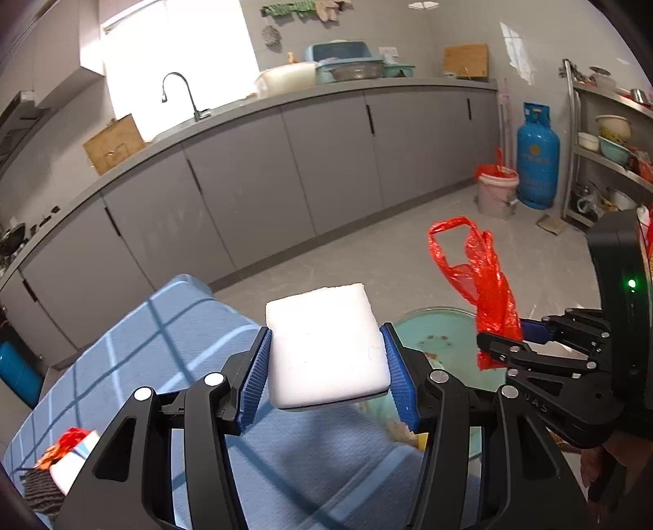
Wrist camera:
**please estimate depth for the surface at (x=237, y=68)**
The depth is 1.097 meters.

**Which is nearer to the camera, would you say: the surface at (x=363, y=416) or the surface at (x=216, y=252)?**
Looks like the surface at (x=363, y=416).

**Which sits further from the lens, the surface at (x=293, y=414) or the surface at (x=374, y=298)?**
The surface at (x=374, y=298), it's more distant.

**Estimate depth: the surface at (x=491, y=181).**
1.021 meters, roughly.

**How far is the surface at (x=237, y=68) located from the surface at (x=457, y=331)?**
Straight line: 1.670 meters.

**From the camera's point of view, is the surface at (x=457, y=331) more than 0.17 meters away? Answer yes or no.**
Yes.

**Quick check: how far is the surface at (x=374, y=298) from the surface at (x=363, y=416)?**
The distance is about 0.779 meters.

